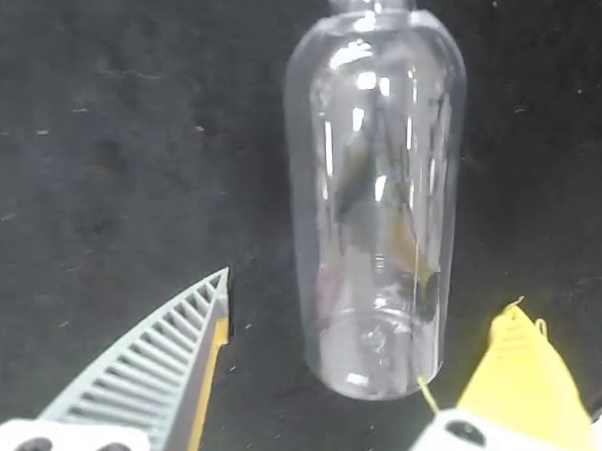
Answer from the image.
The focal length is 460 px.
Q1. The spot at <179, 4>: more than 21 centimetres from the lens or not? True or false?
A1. false

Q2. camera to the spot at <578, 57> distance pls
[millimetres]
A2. Around 126 millimetres.

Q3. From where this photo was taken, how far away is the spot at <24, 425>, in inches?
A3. Estimated at 2.9 inches.

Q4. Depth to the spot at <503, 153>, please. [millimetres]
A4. It's 137 millimetres away.

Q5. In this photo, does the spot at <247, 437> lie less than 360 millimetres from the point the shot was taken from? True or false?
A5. true

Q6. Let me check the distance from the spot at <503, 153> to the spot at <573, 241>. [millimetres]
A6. About 40 millimetres.

